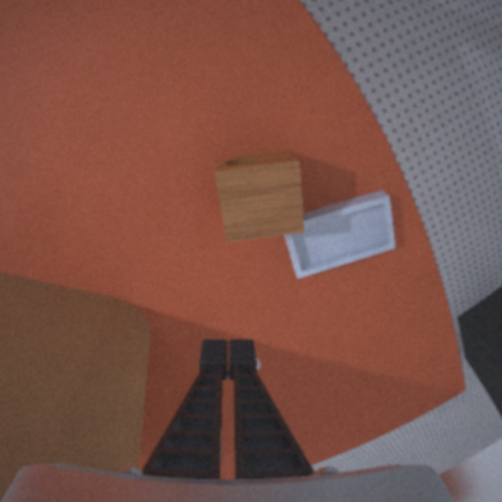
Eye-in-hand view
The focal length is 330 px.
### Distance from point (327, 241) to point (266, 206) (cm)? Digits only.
10.1

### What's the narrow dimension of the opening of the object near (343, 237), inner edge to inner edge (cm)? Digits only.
4.9

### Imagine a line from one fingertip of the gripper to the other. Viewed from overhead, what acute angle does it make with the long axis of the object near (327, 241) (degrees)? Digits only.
20

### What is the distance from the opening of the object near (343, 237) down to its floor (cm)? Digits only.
1.1

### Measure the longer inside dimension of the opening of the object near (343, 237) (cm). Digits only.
10.1

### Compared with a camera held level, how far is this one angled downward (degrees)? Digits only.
63

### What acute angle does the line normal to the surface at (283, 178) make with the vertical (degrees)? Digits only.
0

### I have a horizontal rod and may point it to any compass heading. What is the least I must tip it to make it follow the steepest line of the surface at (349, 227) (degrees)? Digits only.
0

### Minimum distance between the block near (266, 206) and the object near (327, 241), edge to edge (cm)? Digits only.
0.5

